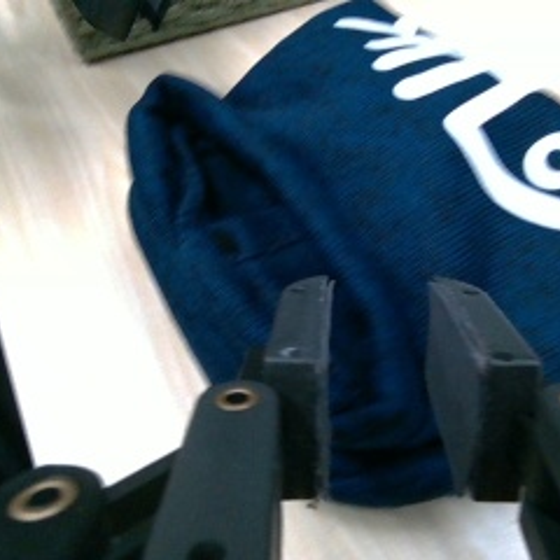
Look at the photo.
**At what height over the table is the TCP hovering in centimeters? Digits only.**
7.6

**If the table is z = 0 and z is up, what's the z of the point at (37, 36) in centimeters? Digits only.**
0.0

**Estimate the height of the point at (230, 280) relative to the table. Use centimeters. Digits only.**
3.7

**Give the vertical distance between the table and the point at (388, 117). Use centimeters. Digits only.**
5.5

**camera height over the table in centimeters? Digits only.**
16.8

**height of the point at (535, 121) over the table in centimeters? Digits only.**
5.9

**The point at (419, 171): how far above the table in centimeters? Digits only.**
5.1

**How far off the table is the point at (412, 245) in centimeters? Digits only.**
4.1

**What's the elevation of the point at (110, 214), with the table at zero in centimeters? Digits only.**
0.0

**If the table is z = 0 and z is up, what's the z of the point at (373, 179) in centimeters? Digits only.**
4.8

